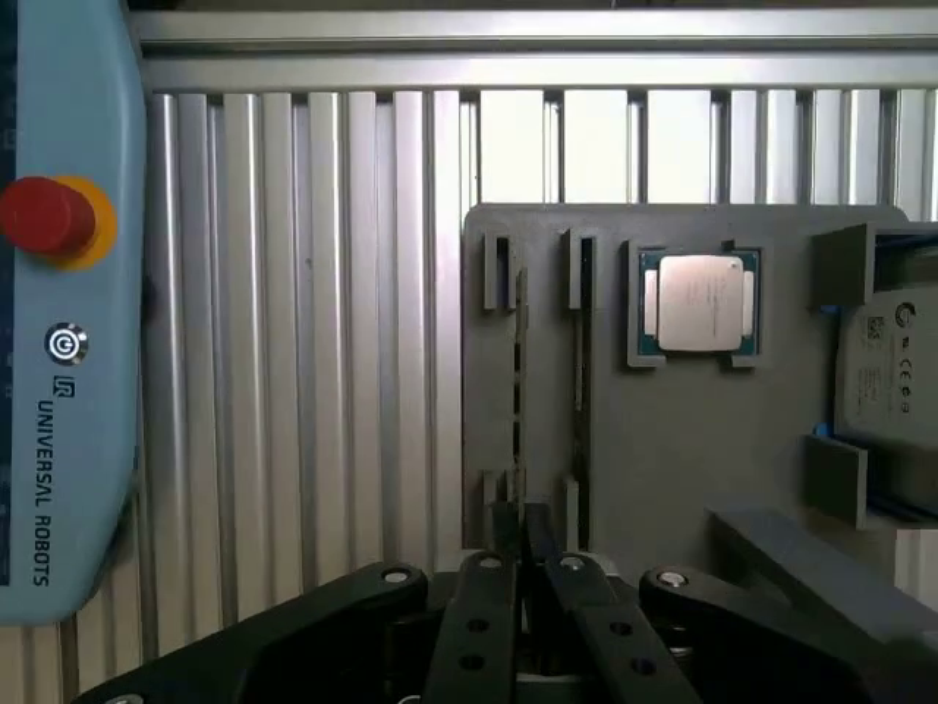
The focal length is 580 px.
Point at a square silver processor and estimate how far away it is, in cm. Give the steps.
Location: (701, 286)
Edges: (699, 255), (699, 351)
Apparent size = 351 - 255 = 96 px
True size ≈ 4.2 cm
Depth = focal length · true size / apparent size = 580 · 4.2 / 96 = 25.4 cm
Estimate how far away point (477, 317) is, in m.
0.270
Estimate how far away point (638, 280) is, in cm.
25.6
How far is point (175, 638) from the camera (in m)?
0.278
